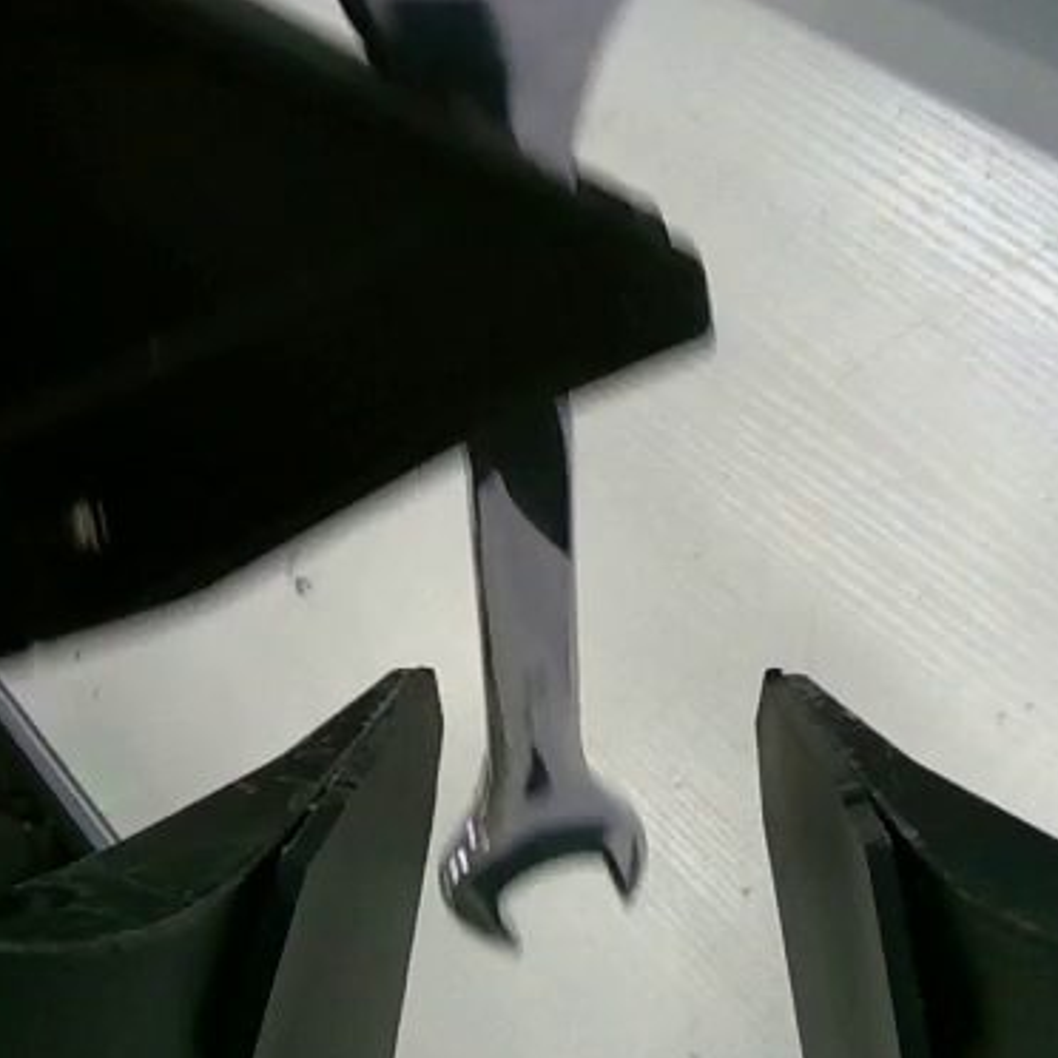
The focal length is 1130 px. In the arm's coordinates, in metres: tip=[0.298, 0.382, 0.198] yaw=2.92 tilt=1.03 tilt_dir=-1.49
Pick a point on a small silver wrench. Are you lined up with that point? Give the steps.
Small silver wrench: pixel (493, 29)
Going straight down, the gripper lands at: (893, 672)
Offset right in the picture ≈ 0.009 m (measured in the arm's xy plane; from this camera angle, the point appears left of the landing spot)
Offset up in the picture ≈ 0.071 m
Picture right, in the arm's axes = (cos(yaw), sin(yaw)) = (cos(2.92), sin(2.92)) = (-0.976, 0.220)
Picture up, in the arm's axes = (-sin(yaw), cos(yaw)) = (-0.220, -0.976)
Move = offset right · picture right + offset up · picture up = 0.009 · (-0.976, 0.220) + 0.071 · (-0.220, -0.976) = (-0.024, -0.067) m
Target = tip + move = (0.298, 0.382) + (-0.024, -0.067) = (0.274, 0.315) m
Length of the move = √((-0.024)² + (-0.067)²) = 0.071 m
Lined up (within 0.02 m)? 0.071 ≥ 0.02, so no
